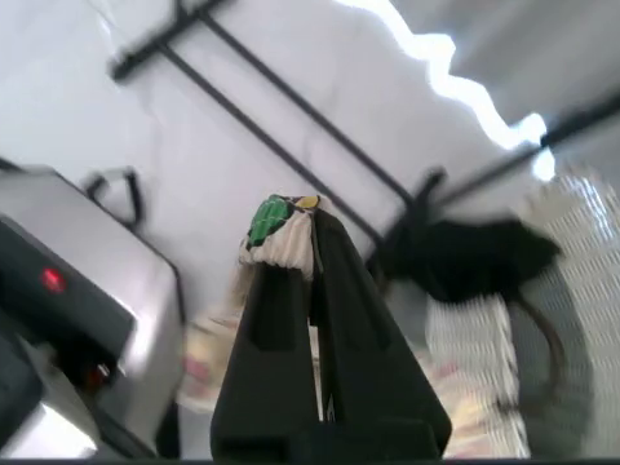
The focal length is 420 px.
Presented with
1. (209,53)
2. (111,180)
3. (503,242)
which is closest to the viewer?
(503,242)

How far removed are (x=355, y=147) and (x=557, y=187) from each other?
1.605 feet

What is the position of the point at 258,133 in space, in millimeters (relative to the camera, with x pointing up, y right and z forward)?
(237, -122, 991)

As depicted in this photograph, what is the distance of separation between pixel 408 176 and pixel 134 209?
0.670m

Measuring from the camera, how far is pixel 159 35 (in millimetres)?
932

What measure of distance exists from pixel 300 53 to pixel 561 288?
0.790 meters

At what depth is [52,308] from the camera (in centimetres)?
54.5

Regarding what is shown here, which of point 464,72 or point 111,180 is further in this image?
point 464,72

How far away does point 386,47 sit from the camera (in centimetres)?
116.0

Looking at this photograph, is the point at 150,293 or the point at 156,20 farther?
the point at 156,20

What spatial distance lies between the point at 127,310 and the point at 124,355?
0.060m

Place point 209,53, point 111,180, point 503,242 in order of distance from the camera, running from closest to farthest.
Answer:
point 503,242
point 111,180
point 209,53

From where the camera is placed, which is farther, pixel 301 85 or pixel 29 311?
pixel 301 85

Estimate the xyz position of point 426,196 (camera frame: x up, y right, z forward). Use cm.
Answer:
(8.8, 28.5, 105.9)

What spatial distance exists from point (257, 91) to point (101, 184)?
0.433m

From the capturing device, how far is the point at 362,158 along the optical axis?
106.0cm

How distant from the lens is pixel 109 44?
92.1 centimetres

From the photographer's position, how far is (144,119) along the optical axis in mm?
907

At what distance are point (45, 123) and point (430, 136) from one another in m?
0.929

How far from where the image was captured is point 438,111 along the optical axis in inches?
45.80

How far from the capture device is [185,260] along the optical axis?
2.816 feet

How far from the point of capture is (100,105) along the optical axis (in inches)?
34.69

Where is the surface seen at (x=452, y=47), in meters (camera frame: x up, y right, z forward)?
(0.492, 0.376, 1.139)
